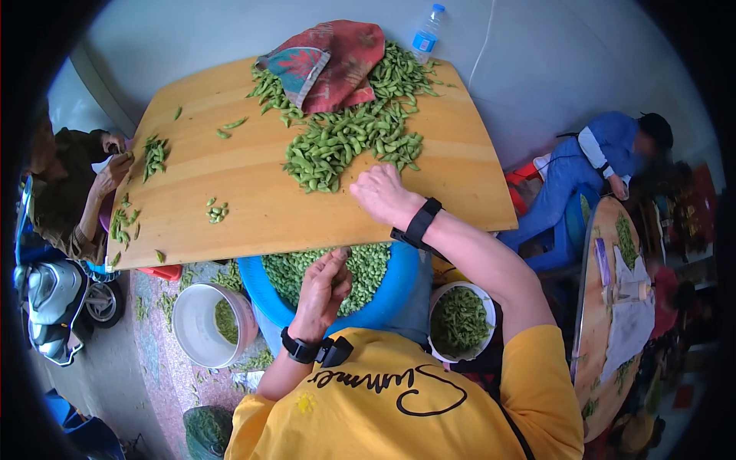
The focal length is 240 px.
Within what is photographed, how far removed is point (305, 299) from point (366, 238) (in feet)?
0.499

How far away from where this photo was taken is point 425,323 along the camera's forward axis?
0.575m

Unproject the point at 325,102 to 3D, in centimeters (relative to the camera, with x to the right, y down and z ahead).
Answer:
(-9.6, -29.0, 40.0)

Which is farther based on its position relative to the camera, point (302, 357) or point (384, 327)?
point (384, 327)

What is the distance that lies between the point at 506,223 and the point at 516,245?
2.895 feet

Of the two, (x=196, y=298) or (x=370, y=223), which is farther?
(x=196, y=298)

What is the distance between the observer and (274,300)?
52.4cm

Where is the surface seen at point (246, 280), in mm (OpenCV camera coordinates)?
(-280, 71, 463)

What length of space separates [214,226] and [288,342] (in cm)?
24.1

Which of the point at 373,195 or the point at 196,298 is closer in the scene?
the point at 373,195

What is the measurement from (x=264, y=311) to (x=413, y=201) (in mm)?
383

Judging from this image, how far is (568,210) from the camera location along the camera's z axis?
81.7 cm

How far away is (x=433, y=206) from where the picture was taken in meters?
0.301

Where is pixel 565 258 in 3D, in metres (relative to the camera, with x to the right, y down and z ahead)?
(0.926, 0.054, 0.852)

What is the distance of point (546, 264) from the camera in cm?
96.3

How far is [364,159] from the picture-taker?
0.426 metres

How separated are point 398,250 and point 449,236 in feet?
1.146

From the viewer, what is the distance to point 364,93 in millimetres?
424

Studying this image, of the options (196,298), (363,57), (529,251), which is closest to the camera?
(363,57)

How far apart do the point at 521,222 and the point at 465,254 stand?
108.5 cm

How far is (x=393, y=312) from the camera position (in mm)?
529

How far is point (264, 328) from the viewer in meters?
0.526

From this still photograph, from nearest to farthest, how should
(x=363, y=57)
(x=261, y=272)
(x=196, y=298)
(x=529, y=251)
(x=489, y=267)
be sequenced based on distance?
1. (x=489, y=267)
2. (x=363, y=57)
3. (x=261, y=272)
4. (x=196, y=298)
5. (x=529, y=251)
